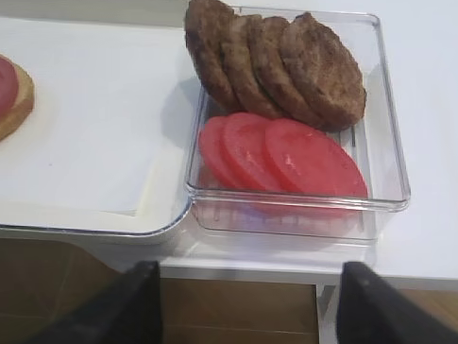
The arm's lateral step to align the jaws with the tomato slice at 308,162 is 3.8cm right.
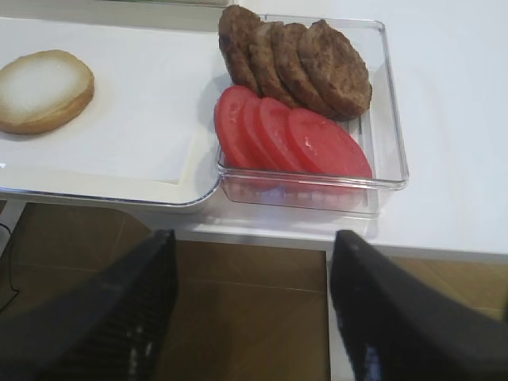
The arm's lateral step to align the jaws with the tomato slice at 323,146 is 5.3cm right.
